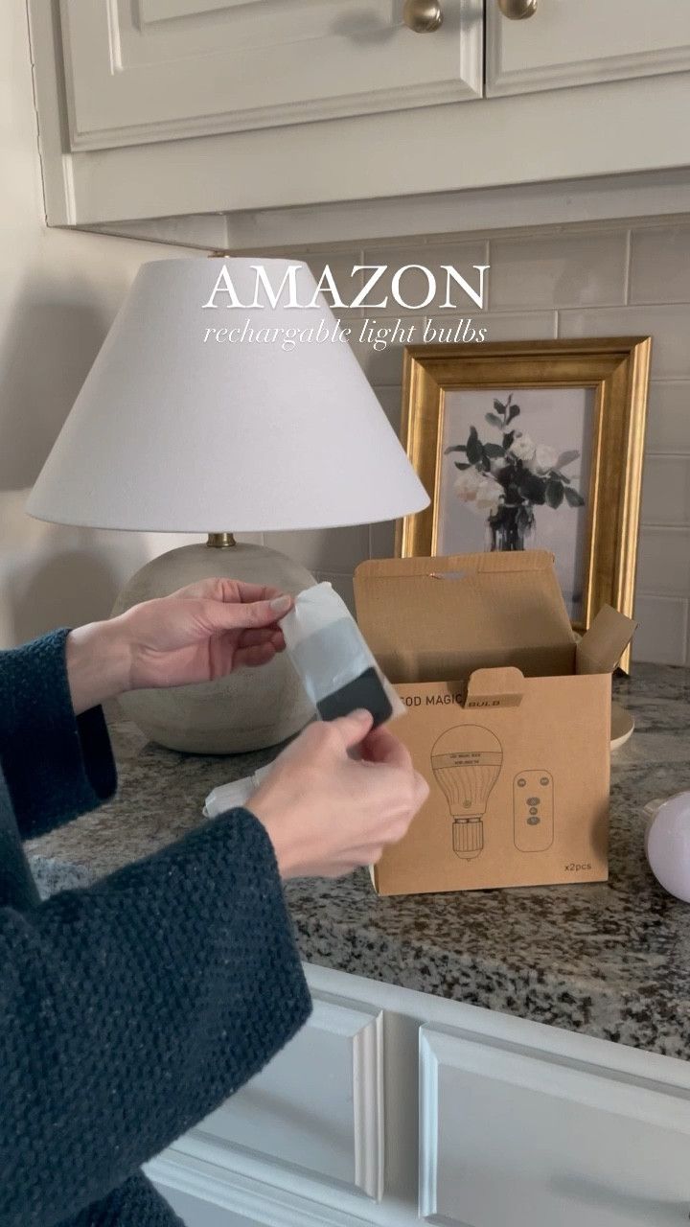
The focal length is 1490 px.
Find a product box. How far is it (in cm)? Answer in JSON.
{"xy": [494, 719], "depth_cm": 90.7}
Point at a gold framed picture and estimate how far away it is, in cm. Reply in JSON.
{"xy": [532, 456], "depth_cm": 127.0}
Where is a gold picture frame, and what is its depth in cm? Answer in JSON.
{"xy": [607, 442], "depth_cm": 123.7}
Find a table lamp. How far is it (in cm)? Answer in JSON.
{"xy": [226, 460], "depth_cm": 101.1}
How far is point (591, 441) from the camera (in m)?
1.248
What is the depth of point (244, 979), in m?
0.759
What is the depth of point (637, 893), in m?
0.919
